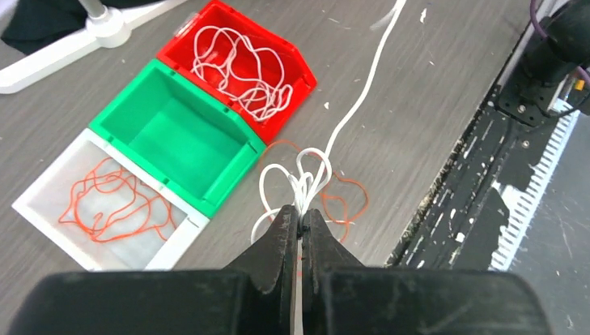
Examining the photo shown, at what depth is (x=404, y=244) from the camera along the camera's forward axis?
0.47 m

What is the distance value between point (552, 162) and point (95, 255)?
62.6 centimetres

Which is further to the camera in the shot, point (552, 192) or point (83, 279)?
point (552, 192)

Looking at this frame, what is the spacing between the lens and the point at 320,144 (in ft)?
1.67

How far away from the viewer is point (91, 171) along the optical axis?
45.0cm

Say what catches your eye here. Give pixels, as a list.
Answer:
- white cable [304, 178]

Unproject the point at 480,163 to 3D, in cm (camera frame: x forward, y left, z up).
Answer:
(50.1, -27.0, 0.6)

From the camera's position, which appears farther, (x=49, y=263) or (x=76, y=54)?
(x=76, y=54)

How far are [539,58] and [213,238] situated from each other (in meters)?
0.53

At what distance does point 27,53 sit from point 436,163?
64.0cm

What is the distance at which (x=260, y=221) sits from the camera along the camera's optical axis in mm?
471

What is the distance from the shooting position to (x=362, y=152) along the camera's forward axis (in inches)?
19.90

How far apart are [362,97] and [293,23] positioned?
171 mm

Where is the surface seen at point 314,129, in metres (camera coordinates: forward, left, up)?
(0.515, -0.029, 0.056)

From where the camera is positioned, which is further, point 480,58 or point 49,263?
point 480,58

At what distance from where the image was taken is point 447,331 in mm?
31

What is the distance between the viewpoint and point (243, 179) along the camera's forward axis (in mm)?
492

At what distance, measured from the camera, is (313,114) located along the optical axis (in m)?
0.52
